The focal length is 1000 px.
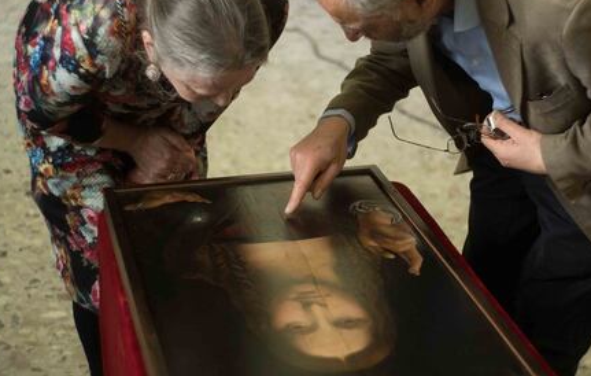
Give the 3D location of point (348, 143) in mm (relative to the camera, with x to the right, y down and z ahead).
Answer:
(92, -76, 1706)

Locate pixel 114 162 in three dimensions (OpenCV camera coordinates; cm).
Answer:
(-33, -5, 181)

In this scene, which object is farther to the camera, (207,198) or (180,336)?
(207,198)

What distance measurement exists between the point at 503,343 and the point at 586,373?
1306 mm

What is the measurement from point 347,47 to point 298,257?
3.07m

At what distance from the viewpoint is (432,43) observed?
166cm

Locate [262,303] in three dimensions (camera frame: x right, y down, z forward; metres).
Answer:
(-0.04, 0.15, 1.31)

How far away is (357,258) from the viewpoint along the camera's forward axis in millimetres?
1436

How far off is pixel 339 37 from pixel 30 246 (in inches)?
82.0

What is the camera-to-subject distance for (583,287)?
5.77ft

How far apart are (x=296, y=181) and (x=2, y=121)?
2.22 meters

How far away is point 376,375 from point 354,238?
13.8 inches

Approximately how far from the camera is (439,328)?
50.4 inches

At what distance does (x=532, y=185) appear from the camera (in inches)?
69.5

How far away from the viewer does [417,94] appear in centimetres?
405

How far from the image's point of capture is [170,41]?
53.7 inches

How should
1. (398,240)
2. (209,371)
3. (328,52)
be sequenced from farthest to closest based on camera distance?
(328,52)
(398,240)
(209,371)

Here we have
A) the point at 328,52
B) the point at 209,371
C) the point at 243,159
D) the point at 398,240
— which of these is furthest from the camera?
the point at 328,52

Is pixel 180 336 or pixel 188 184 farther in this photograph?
pixel 188 184

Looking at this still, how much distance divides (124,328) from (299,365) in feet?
0.83

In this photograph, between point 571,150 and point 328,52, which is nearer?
point 571,150

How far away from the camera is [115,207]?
60.6 inches

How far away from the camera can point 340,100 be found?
1757 millimetres
